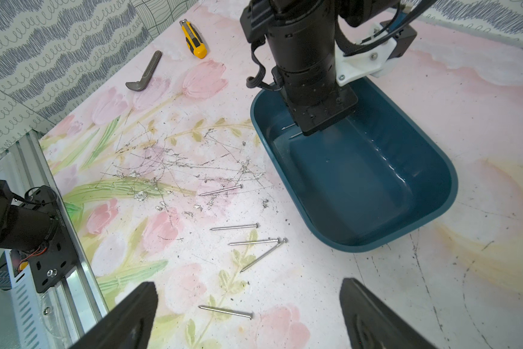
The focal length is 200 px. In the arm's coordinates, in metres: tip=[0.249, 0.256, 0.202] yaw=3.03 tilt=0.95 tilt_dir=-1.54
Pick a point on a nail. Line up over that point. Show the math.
Nail: pixel (202, 306)
Going straight down, the gripper lands at: (274, 288)
Error right in the picture ≈ -0.099 m
Error up in the picture ≈ -0.022 m
Picture right, in the arm's axes = (cos(yaw), sin(yaw)) = (cos(3.03), sin(3.03)) = (-0.994, 0.111)
Picture up, in the arm's axes = (-sin(yaw), cos(yaw)) = (-0.111, -0.994)
Move = error right × picture right + error up × picture up = -0.099 × (-0.994, 0.111) + (-0.022) × (-0.111, -0.994) = (0.101, 0.011) m
Target = tip + move = (0.249, 0.256) + (0.101, 0.011) = (0.350, 0.267) m
Length of the move = √(0.101² + 0.011²) = 0.102 m
Lined up already (within 0.02 m)? 0.102 ≥ 0.02, so no
